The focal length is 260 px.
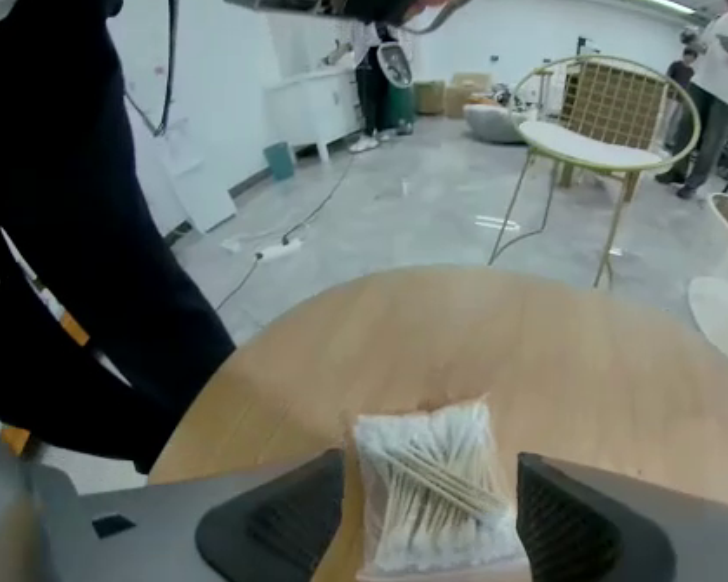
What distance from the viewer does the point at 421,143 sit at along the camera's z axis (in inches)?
91.76

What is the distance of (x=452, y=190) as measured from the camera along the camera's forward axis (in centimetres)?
144.7

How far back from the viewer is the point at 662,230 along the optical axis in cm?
86.6

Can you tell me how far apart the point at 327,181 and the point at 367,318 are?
1907mm

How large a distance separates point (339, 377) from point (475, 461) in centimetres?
10.8

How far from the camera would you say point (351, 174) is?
6.341ft

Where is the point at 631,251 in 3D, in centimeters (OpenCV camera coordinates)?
(118.9, -23.3, 80.8)

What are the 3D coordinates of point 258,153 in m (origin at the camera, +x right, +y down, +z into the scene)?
(-0.984, -1.236, 2.284)

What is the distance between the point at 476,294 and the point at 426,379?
9.2 cm

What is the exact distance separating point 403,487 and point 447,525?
3.1cm

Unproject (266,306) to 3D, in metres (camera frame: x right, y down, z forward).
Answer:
(-0.381, 0.055, 1.030)

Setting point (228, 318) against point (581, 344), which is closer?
point (581, 344)

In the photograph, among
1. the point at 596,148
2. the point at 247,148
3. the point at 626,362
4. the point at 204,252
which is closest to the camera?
the point at 626,362

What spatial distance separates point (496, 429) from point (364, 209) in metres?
1.421

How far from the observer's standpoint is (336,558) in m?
0.100

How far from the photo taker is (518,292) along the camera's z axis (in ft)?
0.651

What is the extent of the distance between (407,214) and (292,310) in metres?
1.169

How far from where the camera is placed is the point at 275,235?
57.19 inches

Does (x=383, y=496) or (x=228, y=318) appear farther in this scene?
(x=228, y=318)

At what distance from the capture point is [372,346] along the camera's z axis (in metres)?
0.197

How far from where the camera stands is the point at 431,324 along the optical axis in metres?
0.199

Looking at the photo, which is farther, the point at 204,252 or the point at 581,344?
the point at 204,252

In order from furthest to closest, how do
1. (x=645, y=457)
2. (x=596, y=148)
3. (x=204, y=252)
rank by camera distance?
(x=204, y=252), (x=596, y=148), (x=645, y=457)
